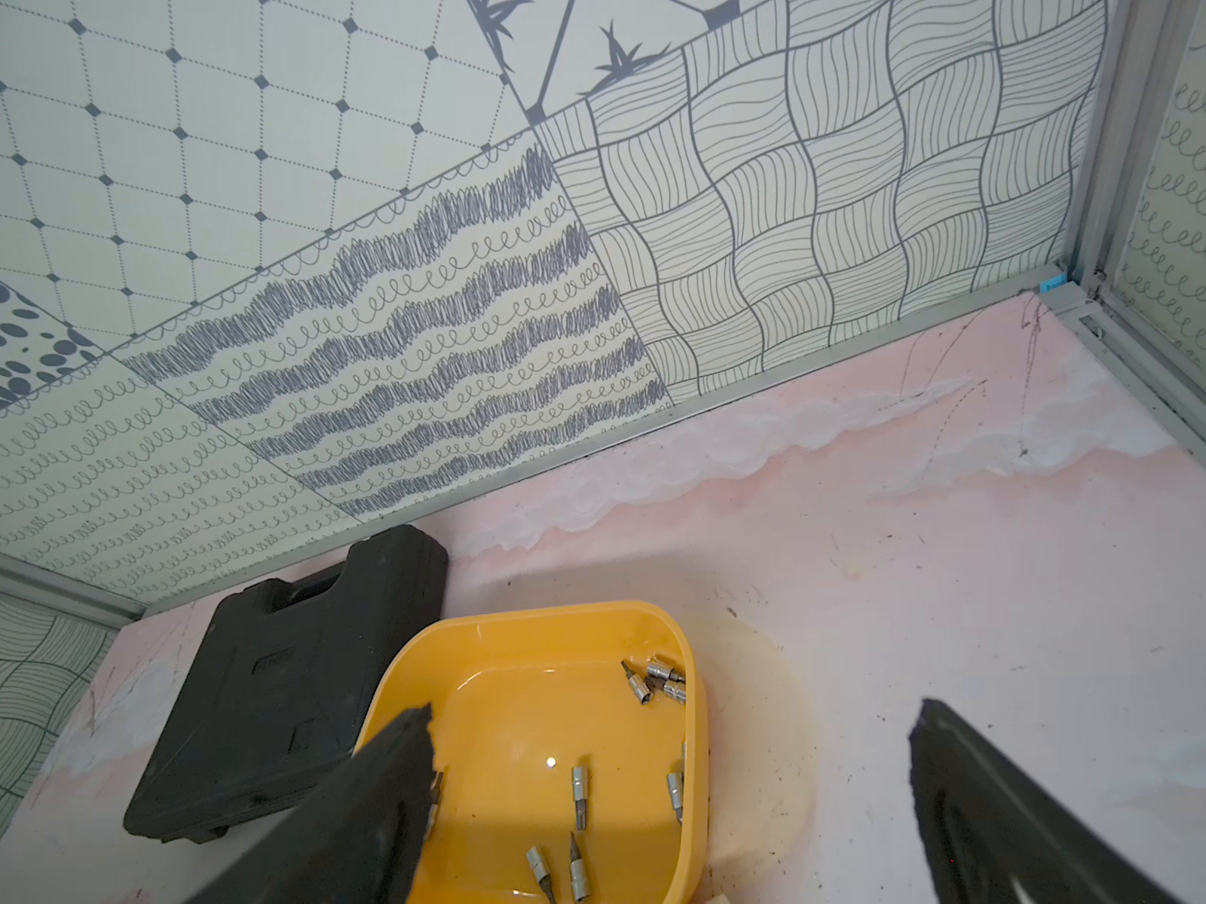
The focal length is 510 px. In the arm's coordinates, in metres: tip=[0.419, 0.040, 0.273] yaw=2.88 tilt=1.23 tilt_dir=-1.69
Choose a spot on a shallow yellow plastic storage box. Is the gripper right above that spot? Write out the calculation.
Shallow yellow plastic storage box: at (533, 618)
Where the gripper would land: (838, 868)
Error right in the image ≈ -0.173 m
Error up in the image ≈ 0.125 m
Image right, in the arm's axes = (cos(yaw), sin(yaw)) = (cos(2.88), sin(2.88)) = (-0.966, 0.259)
Image up, in the arm's axes = (-sin(yaw), cos(yaw)) = (-0.259, -0.966)
Move = error right × image right + error up × image up = -0.173 × (-0.966, 0.259) + 0.125 × (-0.259, -0.966) = (0.135, -0.166) m
New position = tip + move = (0.419, 0.040) + (0.135, -0.166) = (0.554, -0.126) m
Distance to move = √(0.135² + (-0.166)²) = 0.214 m
Lined up (within 0.02 m)? 0.214 ≥ 0.02, so no
